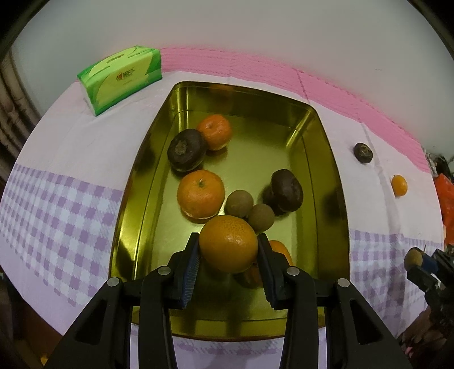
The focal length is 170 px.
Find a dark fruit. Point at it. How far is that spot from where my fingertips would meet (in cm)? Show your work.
Where the fingertips would meet: pixel (227, 237), depth ≈ 13.1 cm
Dark fruit: pixel (186, 151), depth ≈ 15.3 cm
Forward = object depth - fingertip depth = 15.3 - 13.1 = 2.2 cm
Right of the fingertips ≈ -3.7 cm
Down from the fingertips ≈ -7.2 cm
Distance = √(forward² + right² + down²) = √(2.2² + (-3.7)² + (-7.2)²) = 8.4 cm
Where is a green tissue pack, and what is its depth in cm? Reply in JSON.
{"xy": [119, 76], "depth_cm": 17.6}
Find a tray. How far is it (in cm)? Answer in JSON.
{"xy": [278, 132], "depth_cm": 21.5}
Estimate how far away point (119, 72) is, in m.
0.172
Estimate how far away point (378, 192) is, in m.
0.208
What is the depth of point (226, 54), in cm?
31.6
